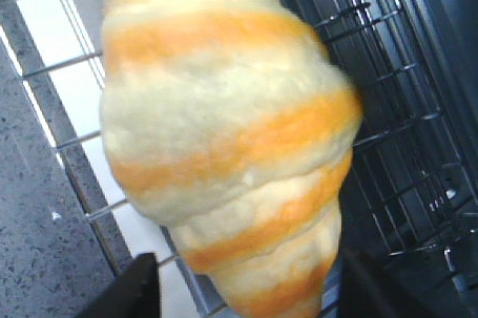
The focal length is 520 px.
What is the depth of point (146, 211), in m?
0.154
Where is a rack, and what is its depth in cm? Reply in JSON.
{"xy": [409, 197], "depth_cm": 33.3}
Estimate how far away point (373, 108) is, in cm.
32.8
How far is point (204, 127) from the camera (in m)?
0.140
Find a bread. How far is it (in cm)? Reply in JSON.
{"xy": [229, 113], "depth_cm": 14.0}
